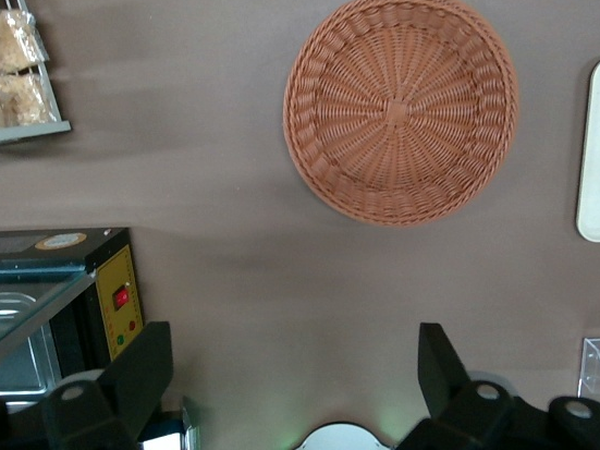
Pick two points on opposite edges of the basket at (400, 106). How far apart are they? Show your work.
Physical span ≈ 29.0 cm
Edge pixels: (285, 92), (515, 121)
Span in the image = sqrt((515 - 285)^2 + (121 - 92)^2) = 232 px
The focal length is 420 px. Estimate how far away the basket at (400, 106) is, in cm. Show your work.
Depth = focal length * physical span / span in the image = 420 * 29.0 / 232 = 52.5 cm
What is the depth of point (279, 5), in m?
0.552
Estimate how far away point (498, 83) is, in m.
0.527
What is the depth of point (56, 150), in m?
0.604
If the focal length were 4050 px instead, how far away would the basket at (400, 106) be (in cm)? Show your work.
Depth = focal length * physical span / span in the image = 4050 * 29.0 / 232 = 506.2 cm
